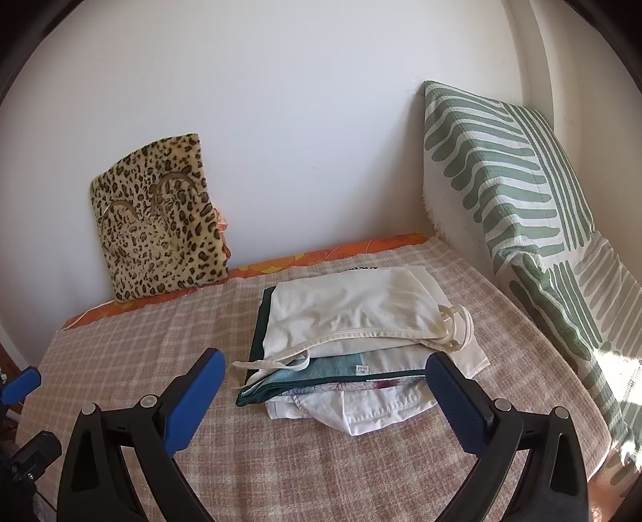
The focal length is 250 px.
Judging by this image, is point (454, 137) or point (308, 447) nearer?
point (308, 447)

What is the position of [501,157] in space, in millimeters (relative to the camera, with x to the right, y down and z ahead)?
(426, -287, 421)

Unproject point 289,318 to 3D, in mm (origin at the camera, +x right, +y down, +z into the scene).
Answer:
(-42, 52, 301)

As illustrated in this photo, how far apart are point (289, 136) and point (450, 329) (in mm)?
523

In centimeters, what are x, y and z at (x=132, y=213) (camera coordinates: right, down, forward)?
(-47.1, -15.8, 45.3)

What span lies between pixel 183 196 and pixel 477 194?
650 mm

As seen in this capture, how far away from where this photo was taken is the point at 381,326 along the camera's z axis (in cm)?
27.5

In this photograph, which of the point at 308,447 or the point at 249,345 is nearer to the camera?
the point at 308,447

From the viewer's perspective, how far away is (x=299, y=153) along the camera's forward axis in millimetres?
539

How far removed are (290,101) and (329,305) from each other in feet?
1.569

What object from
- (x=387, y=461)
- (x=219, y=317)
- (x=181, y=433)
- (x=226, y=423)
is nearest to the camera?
(x=181, y=433)

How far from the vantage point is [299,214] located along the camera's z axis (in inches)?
24.29

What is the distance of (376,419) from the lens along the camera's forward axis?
22.1 centimetres

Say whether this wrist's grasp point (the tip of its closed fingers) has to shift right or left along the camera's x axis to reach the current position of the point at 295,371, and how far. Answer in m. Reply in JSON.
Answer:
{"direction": "left", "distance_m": 0.031}

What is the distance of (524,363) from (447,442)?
0.165 metres

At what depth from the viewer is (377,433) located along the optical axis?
224 millimetres

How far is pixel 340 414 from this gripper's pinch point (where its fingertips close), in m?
0.139

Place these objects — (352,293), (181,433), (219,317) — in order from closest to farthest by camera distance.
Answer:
(181,433), (352,293), (219,317)

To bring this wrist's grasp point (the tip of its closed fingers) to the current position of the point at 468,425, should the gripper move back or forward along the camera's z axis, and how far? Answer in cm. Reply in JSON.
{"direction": "back", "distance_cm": 6.8}

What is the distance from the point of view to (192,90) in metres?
0.386

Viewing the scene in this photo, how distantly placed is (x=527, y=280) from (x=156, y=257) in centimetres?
80.2

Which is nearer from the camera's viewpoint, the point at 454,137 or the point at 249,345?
the point at 249,345

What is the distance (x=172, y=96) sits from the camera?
37.8 cm

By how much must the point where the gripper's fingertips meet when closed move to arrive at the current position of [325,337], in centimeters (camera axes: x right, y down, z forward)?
(0.1, 3.1, 14.1)

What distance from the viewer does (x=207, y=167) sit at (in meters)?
0.501

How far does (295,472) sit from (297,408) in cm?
7.7

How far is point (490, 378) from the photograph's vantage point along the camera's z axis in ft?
0.802
